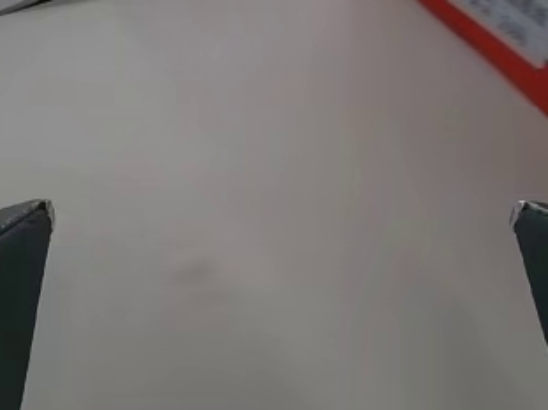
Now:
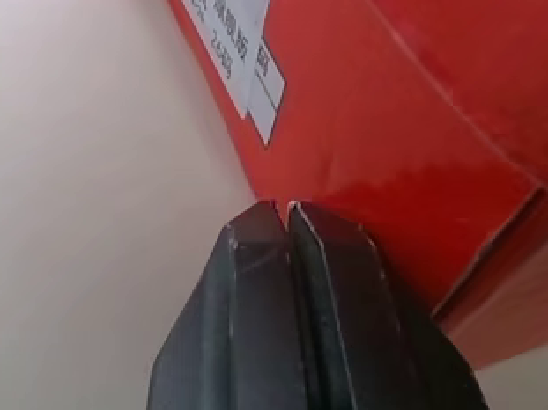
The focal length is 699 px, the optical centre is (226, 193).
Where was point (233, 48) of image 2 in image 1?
moved
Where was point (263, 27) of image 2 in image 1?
moved
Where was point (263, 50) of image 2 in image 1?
moved
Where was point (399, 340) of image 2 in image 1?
on the gripper
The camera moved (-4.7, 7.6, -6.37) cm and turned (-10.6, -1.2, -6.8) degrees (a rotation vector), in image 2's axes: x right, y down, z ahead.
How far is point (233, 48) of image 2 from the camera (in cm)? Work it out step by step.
Match in image 1: it moved, so can't triangulate
Depth by eye ≈ 11.1 cm
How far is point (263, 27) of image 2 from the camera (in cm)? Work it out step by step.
Match in image 1: it moved, so can't triangulate
Depth by eye ≈ 9.7 cm
